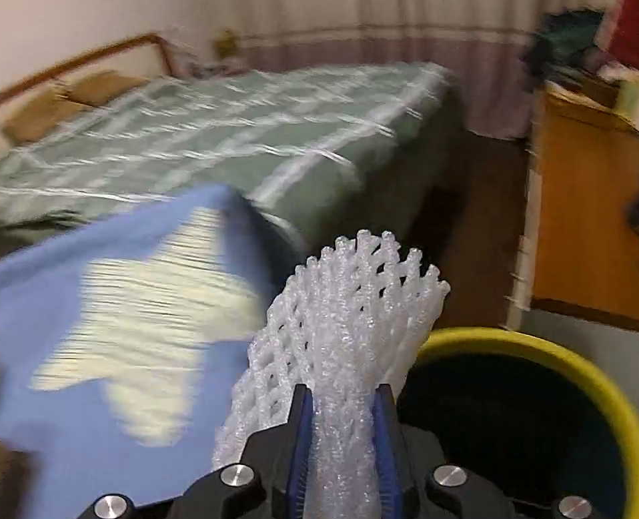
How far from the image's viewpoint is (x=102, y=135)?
1.737 metres

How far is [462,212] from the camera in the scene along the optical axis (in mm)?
1916

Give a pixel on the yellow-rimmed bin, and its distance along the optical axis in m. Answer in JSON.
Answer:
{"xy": [563, 395], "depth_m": 0.268}

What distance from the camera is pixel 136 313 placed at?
30.3 centimetres

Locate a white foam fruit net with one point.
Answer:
(343, 341)

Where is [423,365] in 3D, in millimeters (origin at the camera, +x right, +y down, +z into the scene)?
(79, 80, 298)

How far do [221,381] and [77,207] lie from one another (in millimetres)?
1019

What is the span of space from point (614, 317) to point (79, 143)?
2.118 m

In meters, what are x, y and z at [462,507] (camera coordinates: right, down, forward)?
(0.026, 0.044, 0.061)

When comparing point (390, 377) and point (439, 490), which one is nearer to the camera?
point (439, 490)

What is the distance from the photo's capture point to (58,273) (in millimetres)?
366

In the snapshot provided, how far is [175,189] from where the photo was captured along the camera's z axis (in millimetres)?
957

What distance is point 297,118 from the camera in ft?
4.283

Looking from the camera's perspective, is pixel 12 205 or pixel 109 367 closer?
pixel 109 367

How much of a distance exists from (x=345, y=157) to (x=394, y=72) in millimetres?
1146

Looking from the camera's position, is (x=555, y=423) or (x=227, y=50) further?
(x=227, y=50)

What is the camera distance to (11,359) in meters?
0.278

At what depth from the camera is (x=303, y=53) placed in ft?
9.503

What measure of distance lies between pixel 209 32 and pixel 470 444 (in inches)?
143.94

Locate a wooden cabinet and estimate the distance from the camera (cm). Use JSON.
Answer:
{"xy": [590, 221], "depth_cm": 63.3}
